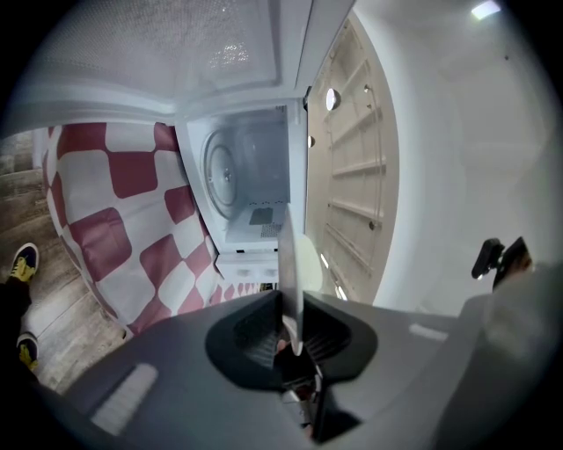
The estimated depth of the point at (232, 106) from the camera is 162 mm.
The point at (317, 131) and the point at (347, 307) are 5467 mm apart.
Of the point at (317, 131) and the point at (169, 145), the one sitting further away is the point at (317, 131).
Comparing the point at (274, 155) and the point at (262, 343), the smaller distance from the camera belongs to the point at (262, 343).
Of the point at (222, 148) and the point at (347, 307), the camera is farther from the point at (222, 148).
The direct distance between the point at (222, 148) and the point at (169, 145) works out to 149 mm.
